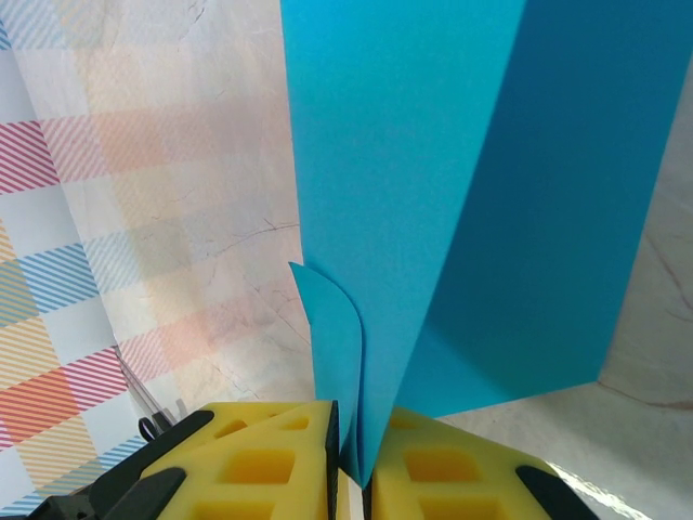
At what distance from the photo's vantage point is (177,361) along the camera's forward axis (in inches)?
14.05

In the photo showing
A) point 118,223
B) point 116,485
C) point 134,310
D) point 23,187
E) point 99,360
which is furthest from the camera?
point 99,360

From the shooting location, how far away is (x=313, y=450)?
67 millimetres

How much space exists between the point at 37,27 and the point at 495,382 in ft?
1.514

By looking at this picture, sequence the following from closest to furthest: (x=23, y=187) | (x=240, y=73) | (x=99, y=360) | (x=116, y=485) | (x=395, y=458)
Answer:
(x=395, y=458) < (x=116, y=485) < (x=240, y=73) < (x=23, y=187) < (x=99, y=360)

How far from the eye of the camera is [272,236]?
162mm

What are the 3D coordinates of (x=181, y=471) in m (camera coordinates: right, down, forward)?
(-0.023, 0.031, 0.062)

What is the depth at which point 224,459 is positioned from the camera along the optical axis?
0.067 metres

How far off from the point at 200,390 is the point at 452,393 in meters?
0.270

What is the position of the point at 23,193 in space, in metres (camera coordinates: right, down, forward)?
(-0.426, -0.091, 0.563)

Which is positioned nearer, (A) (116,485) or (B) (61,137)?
(A) (116,485)

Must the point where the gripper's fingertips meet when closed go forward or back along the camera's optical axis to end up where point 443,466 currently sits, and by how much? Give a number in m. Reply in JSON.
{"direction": "back", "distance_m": 0.023}

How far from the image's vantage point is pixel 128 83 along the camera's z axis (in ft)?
0.757

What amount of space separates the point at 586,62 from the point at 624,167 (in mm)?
17

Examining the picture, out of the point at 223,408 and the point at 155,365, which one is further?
the point at 155,365

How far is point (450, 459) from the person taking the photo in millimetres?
69

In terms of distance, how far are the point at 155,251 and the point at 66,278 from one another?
16.36 inches

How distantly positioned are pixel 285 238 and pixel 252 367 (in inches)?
3.83

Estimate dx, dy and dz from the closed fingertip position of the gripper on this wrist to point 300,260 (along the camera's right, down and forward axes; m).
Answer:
(-0.016, -0.035, 0.059)

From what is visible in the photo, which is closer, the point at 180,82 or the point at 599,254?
the point at 599,254

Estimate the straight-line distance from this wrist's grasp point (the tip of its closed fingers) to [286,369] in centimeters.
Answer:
10.2

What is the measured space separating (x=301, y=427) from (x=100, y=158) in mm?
343

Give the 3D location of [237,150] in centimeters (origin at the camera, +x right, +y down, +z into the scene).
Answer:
(-3.9, -4.2, 16.1)

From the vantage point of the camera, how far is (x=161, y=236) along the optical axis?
0.275 m

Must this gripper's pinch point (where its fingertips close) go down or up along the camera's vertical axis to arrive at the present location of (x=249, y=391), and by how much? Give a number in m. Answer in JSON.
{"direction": "down", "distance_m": 0.038}

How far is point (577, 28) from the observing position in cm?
6.0

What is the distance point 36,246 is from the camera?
58.3cm
